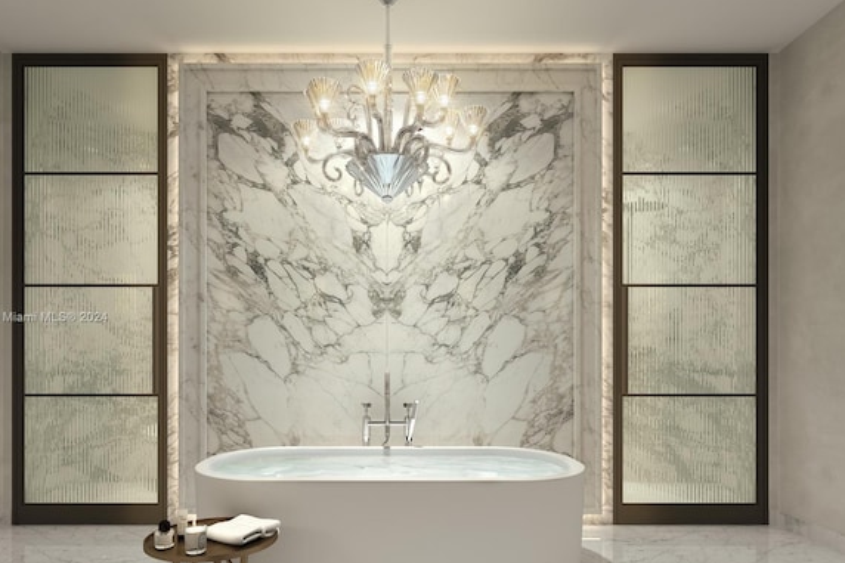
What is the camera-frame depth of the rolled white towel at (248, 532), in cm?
263.4
